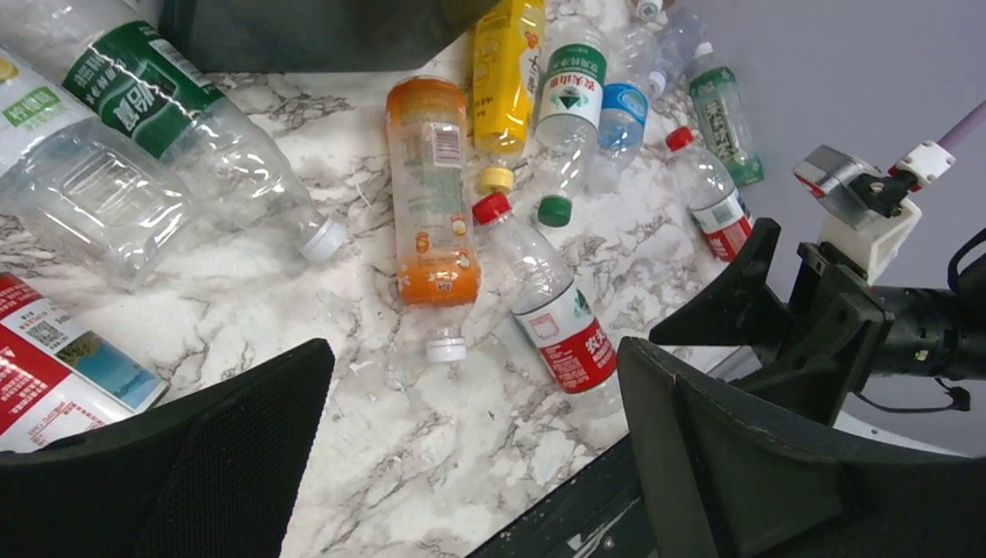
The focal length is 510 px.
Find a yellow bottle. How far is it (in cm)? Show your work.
Location: (512, 26)
Edges: (473, 71), (537, 79)
Size in pixels = √((537 - 473)² + (79 - 71)²) = 64 px
Real size ≈ 6.0 cm
Distance = focal length × real size / size in pixels = 510 × 6.0 / 64 = 47.8 cm
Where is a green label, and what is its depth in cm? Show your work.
Location: (131, 78)
Edges: (108, 124), (176, 50)
Size in pixels = √((176 - 108)² + (124 - 50)²) = 100 px
Real size ≈ 5.6 cm
Distance = focal length × real size / size in pixels = 510 × 5.6 / 100 = 28.6 cm
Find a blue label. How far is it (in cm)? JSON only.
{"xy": [624, 98], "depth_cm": 55.1}
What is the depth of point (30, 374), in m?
0.22
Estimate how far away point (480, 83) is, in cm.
46.1
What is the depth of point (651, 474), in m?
0.12
